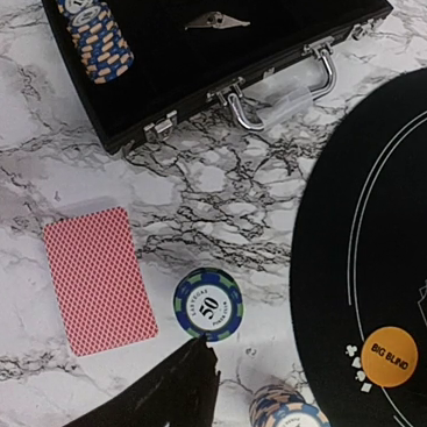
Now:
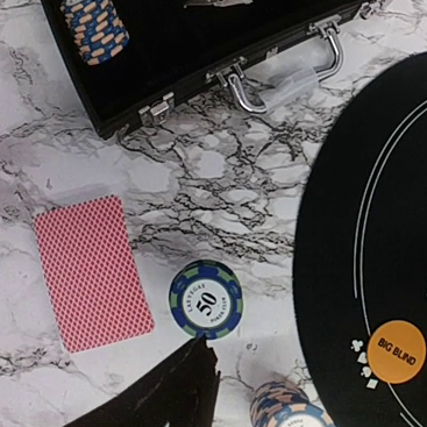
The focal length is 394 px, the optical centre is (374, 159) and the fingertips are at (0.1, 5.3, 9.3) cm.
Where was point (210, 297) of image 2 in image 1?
[213, 301]
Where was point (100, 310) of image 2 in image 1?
[107, 315]
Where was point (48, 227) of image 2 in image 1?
[57, 236]
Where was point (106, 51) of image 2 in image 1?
[112, 71]
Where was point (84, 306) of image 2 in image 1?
[91, 312]
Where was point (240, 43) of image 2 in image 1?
[238, 64]
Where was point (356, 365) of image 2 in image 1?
[351, 370]
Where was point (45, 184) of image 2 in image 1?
[54, 196]
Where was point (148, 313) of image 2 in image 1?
[152, 318]
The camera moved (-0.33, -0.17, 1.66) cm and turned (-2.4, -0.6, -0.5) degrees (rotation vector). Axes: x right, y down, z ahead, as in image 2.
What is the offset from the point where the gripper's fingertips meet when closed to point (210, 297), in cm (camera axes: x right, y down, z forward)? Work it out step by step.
In image 1: (213, 301)
Lens distortion: too large to triangulate
Depth ~ 18.8 cm
Right of the camera ~ -8.7 cm
Down from the camera ~ 7.3 cm
From the fingertips = (right, down, depth) - fingertips = (-8.7, 7.3, 18.8) - (0.1, 5.3, 9.3) = (-8.8, 2.0, 9.5) cm
Between the fingers? no
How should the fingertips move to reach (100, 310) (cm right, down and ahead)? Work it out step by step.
In image 1: (107, 315)
Lens distortion: too large to triangulate
Depth ~ 18.6 cm
Right of the camera ~ -16.6 cm
Down from the camera ~ 9.1 cm
From the fingertips = (right, down, depth) - fingertips = (-16.6, 9.1, 18.6) - (0.1, 5.3, 9.3) = (-16.7, 3.8, 9.3) cm
Between the fingers? no
